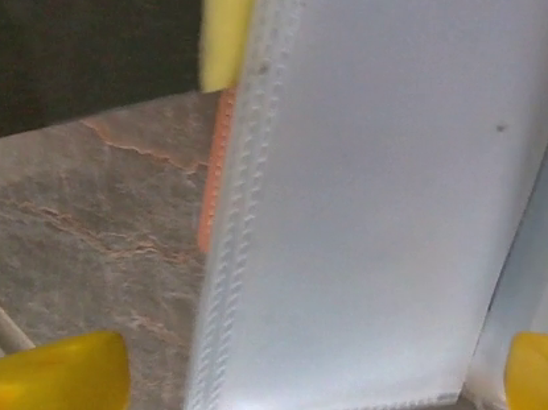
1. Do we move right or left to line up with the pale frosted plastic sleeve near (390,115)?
Right, no doubt.
